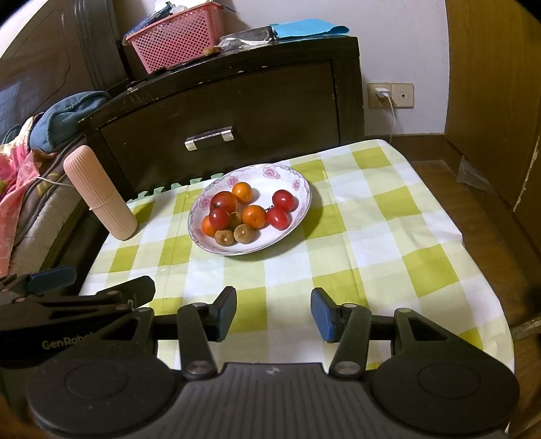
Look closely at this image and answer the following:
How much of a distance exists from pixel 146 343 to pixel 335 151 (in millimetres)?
430

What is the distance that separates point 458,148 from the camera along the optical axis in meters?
0.67

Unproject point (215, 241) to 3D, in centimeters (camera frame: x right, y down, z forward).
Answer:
(-7.7, 1.0, 34.1)

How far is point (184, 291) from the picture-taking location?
12.42 inches

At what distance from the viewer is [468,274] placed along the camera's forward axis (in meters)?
0.22

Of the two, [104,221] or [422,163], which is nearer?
[104,221]

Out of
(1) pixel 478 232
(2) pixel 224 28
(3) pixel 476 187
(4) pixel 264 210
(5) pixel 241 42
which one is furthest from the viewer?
(3) pixel 476 187

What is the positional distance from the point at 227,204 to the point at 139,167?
25.9 cm

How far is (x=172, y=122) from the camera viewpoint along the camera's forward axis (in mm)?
396

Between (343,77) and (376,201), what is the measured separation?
0.20 metres

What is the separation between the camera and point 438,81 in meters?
0.61

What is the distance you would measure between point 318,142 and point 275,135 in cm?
7.8

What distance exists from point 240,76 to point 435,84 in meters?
0.73

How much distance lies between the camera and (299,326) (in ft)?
0.83

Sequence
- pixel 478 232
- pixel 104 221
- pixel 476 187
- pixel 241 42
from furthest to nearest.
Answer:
pixel 476 187
pixel 478 232
pixel 241 42
pixel 104 221

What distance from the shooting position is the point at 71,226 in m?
0.38

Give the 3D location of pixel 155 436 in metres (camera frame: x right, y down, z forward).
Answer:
(-0.022, 0.038, 0.032)

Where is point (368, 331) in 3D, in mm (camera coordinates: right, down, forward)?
(32, 32, 75)

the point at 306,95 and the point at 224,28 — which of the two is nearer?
the point at 306,95

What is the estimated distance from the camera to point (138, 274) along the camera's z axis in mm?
352

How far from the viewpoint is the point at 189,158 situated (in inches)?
17.85

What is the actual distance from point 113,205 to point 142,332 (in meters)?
0.38

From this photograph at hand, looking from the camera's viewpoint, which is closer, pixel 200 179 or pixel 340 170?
pixel 340 170
